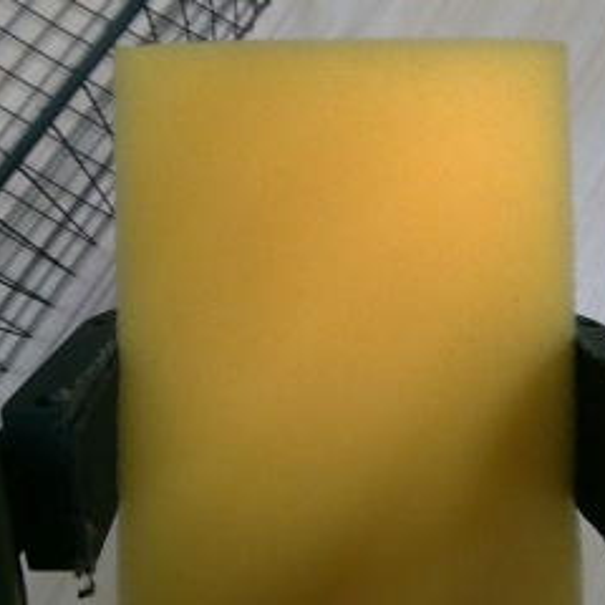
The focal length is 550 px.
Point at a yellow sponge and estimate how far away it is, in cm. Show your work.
Position in the image: (341, 328)
Edge pixels: (119, 326), (570, 321)
Apparent size = √((570 - 119)² + (326 - 321)²) = 451 px
Real size ≈ 6.3 cm
Depth = focal length × real size / apparent size = 550 × 6.3 / 451 = 7.7 cm
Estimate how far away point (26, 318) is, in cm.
19.6
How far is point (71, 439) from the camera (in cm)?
6.4
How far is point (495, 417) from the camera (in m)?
0.074
